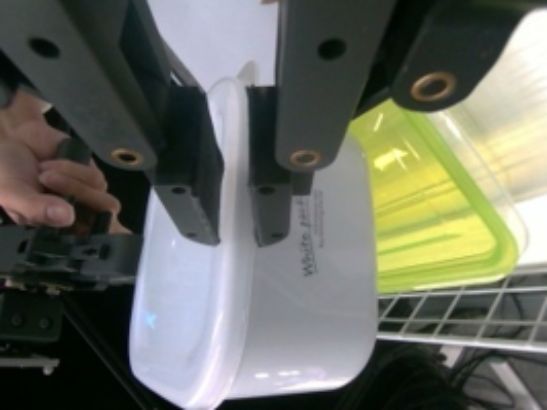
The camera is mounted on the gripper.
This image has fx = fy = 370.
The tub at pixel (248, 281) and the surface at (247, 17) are 18.3 inches apart.
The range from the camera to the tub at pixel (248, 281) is 4.4 inches.
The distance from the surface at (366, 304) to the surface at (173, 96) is 4.3 inches.
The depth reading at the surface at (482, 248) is 7.2 inches.
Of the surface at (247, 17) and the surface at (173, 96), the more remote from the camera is the surface at (247, 17).
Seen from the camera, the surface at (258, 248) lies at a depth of 4.9 inches.
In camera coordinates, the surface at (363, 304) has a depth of 5.8 inches.
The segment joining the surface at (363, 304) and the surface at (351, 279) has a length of 0.4 inches.
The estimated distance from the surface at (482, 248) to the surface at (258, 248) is 4.8 inches.
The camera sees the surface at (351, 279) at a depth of 5.8 inches.
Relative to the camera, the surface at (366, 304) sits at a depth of 5.8 inches.
